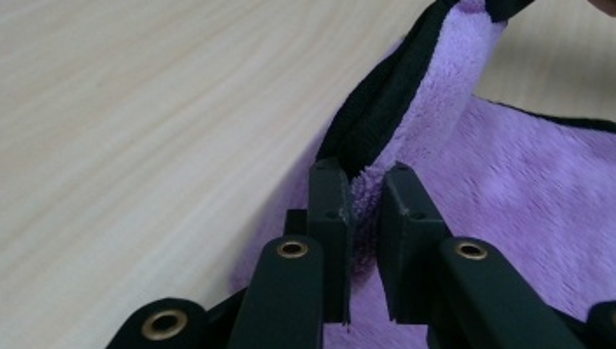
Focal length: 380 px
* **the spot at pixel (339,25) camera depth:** 29.9 centimetres
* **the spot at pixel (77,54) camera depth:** 24.8 centimetres
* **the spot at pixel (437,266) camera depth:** 6.8 centimetres
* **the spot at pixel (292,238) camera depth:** 7.2 centimetres
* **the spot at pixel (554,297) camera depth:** 17.6 centimetres
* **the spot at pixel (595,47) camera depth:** 32.3 centimetres
